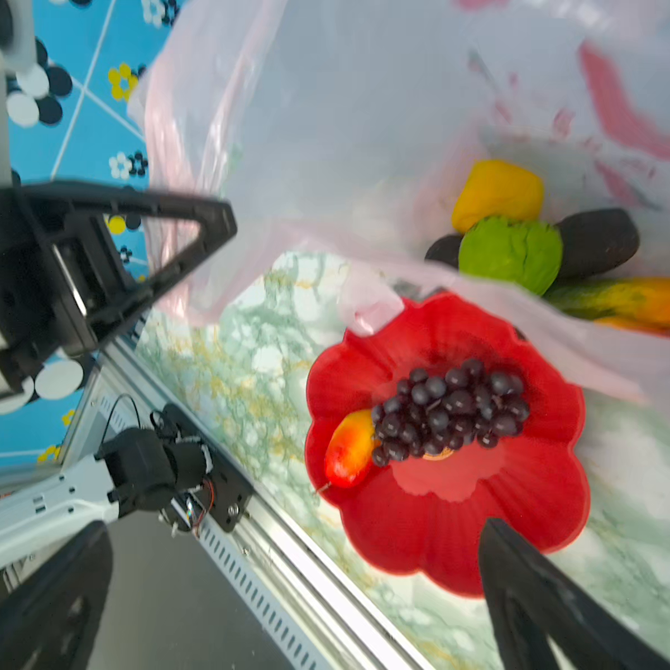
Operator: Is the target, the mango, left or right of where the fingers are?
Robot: Right.
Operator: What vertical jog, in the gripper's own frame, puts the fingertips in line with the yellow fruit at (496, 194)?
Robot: 4.0 centimetres up.
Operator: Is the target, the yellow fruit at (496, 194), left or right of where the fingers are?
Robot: Right.
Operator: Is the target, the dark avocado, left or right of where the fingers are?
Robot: Right.
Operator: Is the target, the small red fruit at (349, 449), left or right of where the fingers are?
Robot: Right.
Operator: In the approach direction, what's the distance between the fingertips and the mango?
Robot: 19.4 centimetres.
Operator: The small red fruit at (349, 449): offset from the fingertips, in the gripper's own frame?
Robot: 6.4 centimetres right, 18.3 centimetres down, 22.6 centimetres forward.
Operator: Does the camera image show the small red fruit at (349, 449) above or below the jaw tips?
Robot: Above.
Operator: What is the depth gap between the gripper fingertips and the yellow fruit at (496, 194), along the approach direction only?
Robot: 27.4 centimetres.
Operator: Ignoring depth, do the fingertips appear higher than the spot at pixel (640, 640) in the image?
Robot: Yes.
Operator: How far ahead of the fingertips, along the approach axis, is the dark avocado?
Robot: 22.7 centimetres.
